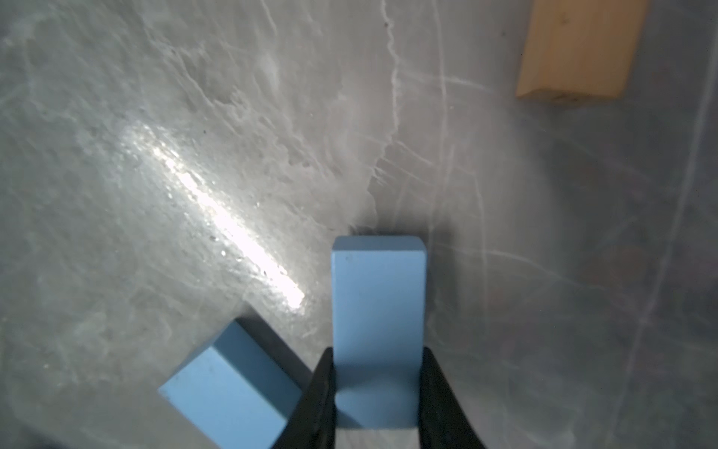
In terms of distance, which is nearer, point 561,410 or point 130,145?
point 130,145

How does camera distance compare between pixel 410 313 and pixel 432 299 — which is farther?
pixel 432 299

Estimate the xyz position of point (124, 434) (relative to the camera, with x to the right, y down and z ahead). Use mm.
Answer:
(-107, 89, 112)

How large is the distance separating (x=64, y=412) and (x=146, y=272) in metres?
0.076

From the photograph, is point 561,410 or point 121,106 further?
point 561,410

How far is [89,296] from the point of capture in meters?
0.099

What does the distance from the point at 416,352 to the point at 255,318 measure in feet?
0.213

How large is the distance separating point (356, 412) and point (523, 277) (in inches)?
3.09

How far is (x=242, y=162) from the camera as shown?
90 mm

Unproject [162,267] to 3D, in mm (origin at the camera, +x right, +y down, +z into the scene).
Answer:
(-78, 17, 97)

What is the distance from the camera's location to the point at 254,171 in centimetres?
9.0

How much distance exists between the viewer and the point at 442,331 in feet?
0.344

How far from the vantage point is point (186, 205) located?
93 millimetres

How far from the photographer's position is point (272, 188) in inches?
3.61

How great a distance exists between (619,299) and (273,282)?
0.141 m

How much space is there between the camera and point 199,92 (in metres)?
0.085

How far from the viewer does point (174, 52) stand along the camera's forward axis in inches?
3.24

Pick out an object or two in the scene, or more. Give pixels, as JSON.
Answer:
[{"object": "light blue block", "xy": [379, 296]}]
